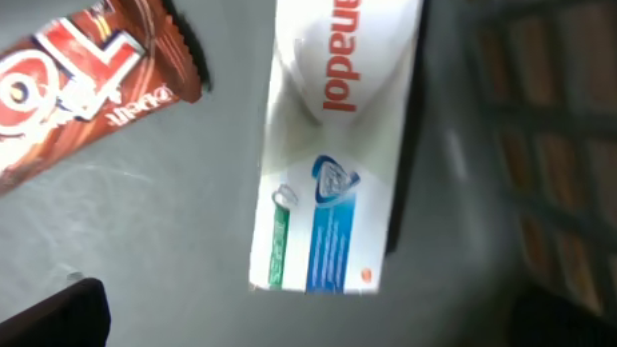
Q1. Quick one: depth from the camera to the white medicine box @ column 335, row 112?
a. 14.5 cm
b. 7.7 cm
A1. a

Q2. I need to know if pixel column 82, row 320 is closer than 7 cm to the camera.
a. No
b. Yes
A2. a

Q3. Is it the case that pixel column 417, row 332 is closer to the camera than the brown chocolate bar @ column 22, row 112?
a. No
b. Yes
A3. a

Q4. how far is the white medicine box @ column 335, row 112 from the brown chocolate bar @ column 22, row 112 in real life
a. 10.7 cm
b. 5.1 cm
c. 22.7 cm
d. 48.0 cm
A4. a

